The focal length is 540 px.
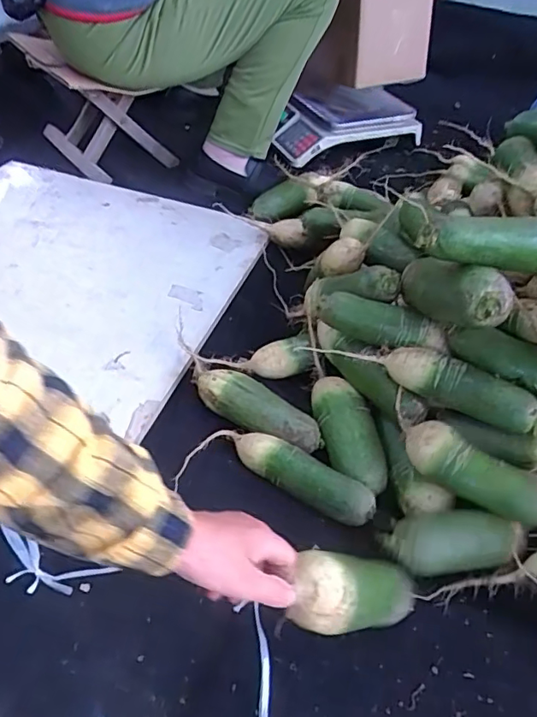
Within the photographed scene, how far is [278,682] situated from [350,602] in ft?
0.417

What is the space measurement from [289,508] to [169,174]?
865 millimetres

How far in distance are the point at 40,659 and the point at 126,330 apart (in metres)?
0.446

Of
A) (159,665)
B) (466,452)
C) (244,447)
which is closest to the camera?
(159,665)

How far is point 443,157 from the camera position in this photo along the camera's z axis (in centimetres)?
121.4

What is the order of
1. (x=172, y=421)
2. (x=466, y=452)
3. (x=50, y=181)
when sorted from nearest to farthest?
(x=466, y=452)
(x=172, y=421)
(x=50, y=181)

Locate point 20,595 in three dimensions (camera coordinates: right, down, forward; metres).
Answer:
(-0.247, 0.236, 0.541)

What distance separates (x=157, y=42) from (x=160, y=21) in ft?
0.109

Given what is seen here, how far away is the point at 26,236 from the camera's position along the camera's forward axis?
972 millimetres

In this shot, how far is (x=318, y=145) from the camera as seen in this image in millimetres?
1172

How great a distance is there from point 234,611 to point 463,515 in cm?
25.9

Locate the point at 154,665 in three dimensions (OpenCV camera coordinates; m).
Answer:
(-0.109, 0.292, 0.516)

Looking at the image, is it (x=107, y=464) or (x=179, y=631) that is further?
(x=179, y=631)

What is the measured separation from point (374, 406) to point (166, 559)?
397mm

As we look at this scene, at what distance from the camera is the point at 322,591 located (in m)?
0.429

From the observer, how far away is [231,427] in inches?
27.22

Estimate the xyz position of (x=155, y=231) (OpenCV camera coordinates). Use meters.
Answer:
(-0.216, -0.242, 1.030)

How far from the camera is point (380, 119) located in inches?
48.16

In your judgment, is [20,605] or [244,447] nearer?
[20,605]

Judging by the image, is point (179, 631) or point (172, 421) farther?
point (172, 421)

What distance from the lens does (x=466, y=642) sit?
20.82 inches

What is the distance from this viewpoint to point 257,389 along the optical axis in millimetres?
693

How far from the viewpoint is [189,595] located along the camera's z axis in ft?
1.815
